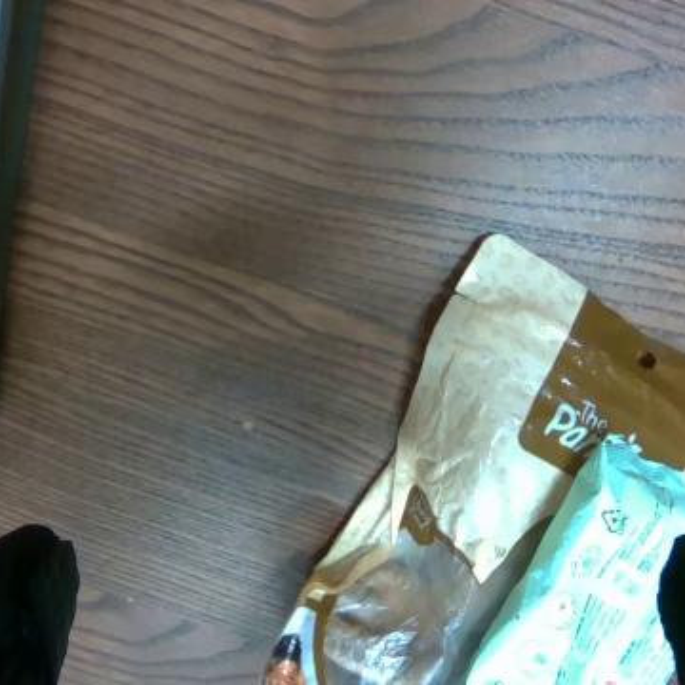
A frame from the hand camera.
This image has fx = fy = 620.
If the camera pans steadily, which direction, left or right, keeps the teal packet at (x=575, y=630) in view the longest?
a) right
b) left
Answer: a
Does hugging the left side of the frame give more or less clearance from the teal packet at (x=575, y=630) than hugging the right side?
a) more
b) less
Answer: a
